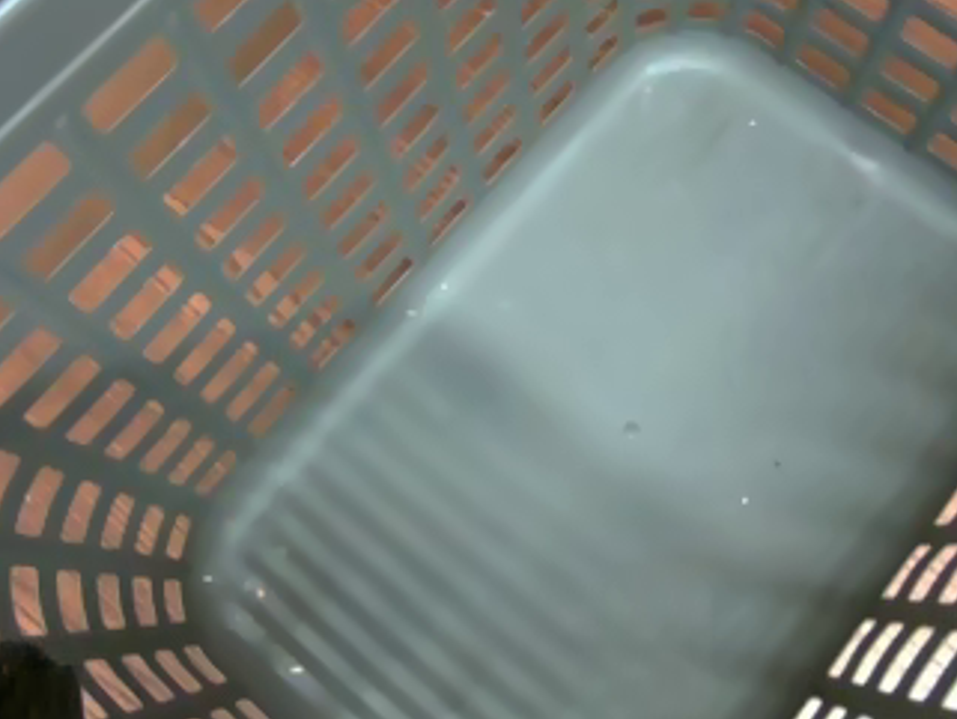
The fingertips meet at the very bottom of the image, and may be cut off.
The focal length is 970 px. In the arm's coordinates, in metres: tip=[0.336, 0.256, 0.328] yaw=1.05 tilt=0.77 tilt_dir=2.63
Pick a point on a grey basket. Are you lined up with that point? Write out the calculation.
Grey basket: pixel (916, 353)
Going straight down, the gripper lands at: (529, 676)
Gap right in the image ≈ 0.152 m
Gap up in the image ≈ 0.122 m
Image right, in the arm's axes = (cos(yaw), sin(yaw)) = (cos(1.05), sin(1.05)) = (0.498, 0.867)
Image up, in the arm's axes = (-sin(yaw), cos(yaw)) = (-0.867, 0.498)
Move = gap right × image right + gap up × image up = 0.152 × (0.498, 0.867) + 0.122 × (-0.867, 0.498) = (-0.030, 0.193) m
Target = tip + move = (0.336, 0.256) + (-0.030, 0.193) = (0.306, 0.449) m
Length of the move = √((-0.030)² + 0.193²) = 0.195 m
Lined up (within 0.02 m)? 0.195 ≥ 0.02, so no
